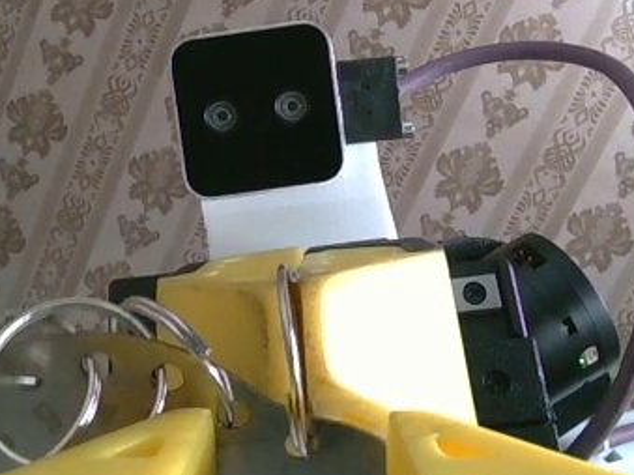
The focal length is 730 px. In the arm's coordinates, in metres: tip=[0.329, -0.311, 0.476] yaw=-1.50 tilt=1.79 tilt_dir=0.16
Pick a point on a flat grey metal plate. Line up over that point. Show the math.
Flat grey metal plate: pixel (249, 444)
Spot straight below the gripper: (304, 441)
Offset right in the picture ~ -0.006 m
Offset up in the picture ~ 0.002 m
Picture right, in the arm's axes = (cos(yaw), sin(yaw)) = (cos(-1.50), sin(-1.50)) = (0.071, -0.997)
Picture up, in the arm's axes = (-sin(yaw), cos(yaw)) = (0.997, 0.071)
Move = offset right * picture right + offset up * picture up = -0.006 * (0.071, -0.997) + 0.002 * (0.997, 0.071) = (0.002, 0.006) m
Target = tip + move = (0.329, -0.311) + (0.002, 0.006) = (0.331, -0.305) m
Length of the move = sqrt(0.002**2 + 0.006**2) = 0.006 m
Lined up already (within 0.02 m)? 0.006 < 0.02, so yes
